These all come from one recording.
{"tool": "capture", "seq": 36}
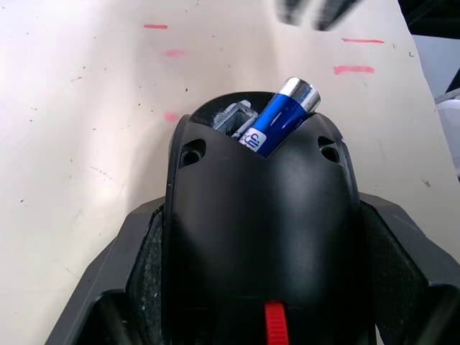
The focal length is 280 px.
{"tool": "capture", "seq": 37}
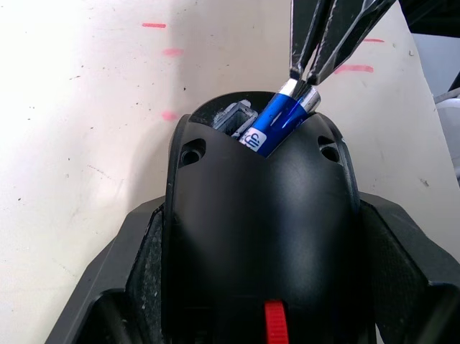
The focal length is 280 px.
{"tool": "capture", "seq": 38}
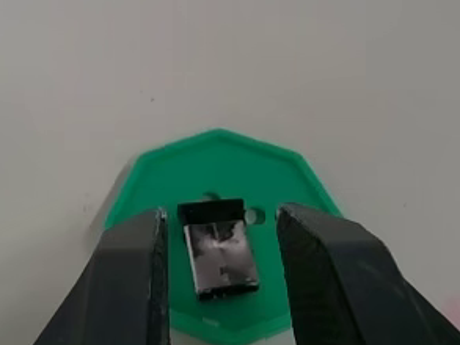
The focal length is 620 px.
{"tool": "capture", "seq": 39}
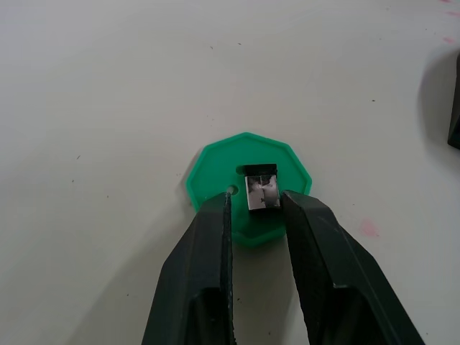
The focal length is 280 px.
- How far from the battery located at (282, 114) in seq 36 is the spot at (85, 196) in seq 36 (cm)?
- I'd say 7.3 cm.
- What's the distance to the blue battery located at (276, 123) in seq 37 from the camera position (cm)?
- About 8.6 cm.
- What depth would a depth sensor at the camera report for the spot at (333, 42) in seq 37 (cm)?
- 7.5 cm, roughly.
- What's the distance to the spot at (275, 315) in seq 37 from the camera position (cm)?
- About 6.7 cm.
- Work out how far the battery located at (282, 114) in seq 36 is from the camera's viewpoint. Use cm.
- Roughly 9.0 cm.
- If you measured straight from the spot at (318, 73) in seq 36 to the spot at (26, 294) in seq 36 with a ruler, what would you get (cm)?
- Close to 13.8 cm.
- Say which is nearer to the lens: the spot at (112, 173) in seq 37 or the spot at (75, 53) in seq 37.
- The spot at (112, 173) in seq 37, by the look of it.
